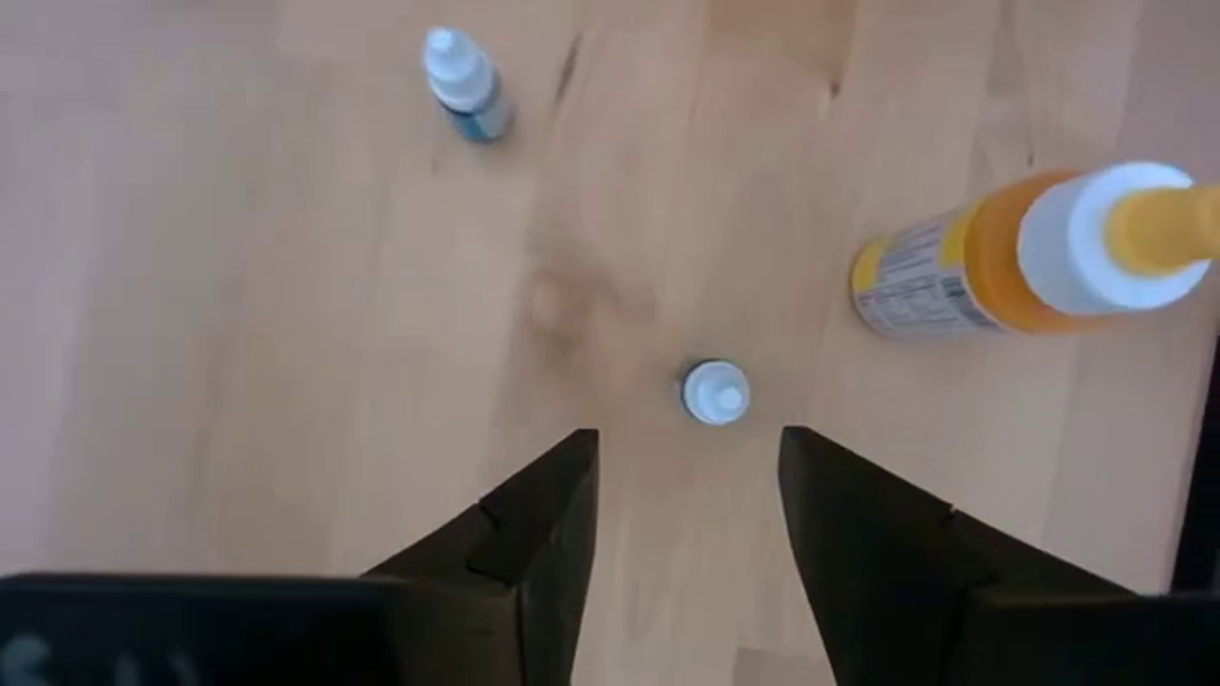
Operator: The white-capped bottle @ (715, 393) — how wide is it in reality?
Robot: 1.9 centimeters
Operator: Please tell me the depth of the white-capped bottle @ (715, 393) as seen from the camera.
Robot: 17.1 centimeters
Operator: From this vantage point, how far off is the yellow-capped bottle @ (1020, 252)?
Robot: 12.5 centimeters
